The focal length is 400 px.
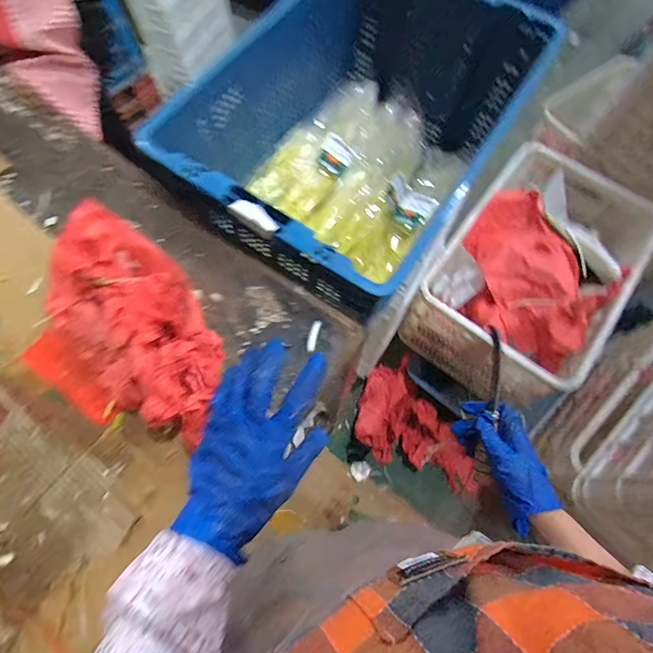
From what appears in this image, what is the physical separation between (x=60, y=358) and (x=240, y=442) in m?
0.27

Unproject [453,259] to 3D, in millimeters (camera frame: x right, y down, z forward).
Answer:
(344, -181, 1094)

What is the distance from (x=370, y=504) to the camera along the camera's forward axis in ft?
3.92

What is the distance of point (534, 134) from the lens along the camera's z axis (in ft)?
3.99

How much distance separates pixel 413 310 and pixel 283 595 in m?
0.76

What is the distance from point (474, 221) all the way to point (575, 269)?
26.6cm

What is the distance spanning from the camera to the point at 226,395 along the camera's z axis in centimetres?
36.6

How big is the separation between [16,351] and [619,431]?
113.5 cm

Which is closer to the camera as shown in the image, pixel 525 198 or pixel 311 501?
pixel 525 198

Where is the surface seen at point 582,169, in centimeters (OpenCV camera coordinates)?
(75.1, -46.0, 118.2)

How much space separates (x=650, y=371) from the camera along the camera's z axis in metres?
0.96

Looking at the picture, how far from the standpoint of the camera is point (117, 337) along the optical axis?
1.376 feet

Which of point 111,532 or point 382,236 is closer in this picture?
point 111,532

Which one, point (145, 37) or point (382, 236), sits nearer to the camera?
point (382, 236)

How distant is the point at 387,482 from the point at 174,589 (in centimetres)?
102.6

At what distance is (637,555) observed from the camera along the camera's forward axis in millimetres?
772

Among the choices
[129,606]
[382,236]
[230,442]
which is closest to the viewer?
[129,606]

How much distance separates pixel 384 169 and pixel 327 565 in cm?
72.4

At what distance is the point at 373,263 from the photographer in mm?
766

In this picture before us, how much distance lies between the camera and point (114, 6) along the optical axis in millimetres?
1000

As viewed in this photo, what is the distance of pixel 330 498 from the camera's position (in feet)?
3.95

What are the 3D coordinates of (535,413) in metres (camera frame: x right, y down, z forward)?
(0.597, 0.247, 1.150)

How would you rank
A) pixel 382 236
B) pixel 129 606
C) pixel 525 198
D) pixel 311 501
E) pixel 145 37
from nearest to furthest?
pixel 129 606 < pixel 382 236 < pixel 525 198 < pixel 311 501 < pixel 145 37
